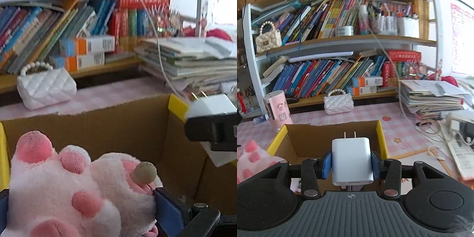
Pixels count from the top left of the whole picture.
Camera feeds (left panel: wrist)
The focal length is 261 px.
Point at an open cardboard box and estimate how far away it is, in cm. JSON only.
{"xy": [105, 126], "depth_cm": 33.5}
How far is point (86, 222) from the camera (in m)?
0.113
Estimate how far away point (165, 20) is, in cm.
74.3
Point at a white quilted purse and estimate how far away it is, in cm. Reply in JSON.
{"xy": [46, 88], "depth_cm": 55.9}
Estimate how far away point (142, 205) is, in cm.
12.6
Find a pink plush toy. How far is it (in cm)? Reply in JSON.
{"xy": [70, 196], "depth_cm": 12.0}
